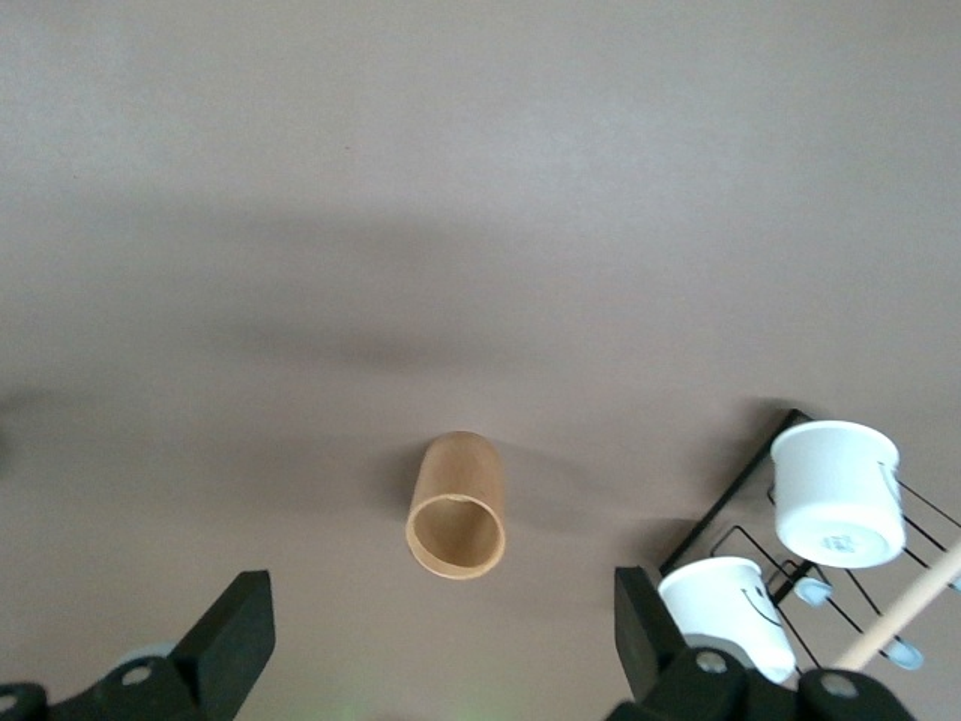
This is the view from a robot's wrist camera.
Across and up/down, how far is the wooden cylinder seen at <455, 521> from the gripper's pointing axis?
The gripper should go 1.3 centimetres to the left and 13.5 centimetres down.

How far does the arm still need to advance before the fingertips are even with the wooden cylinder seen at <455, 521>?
Approximately 37.3 centimetres.

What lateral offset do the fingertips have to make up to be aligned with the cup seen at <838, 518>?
Approximately 28.0 centimetres to the right.

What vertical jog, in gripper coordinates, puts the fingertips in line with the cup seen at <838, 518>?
The up/down offset of the cup seen at <838, 518> from the tool axis, in the end effector's frame, is 8.8 centimetres down.

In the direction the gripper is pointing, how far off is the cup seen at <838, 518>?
25.8 centimetres or so.

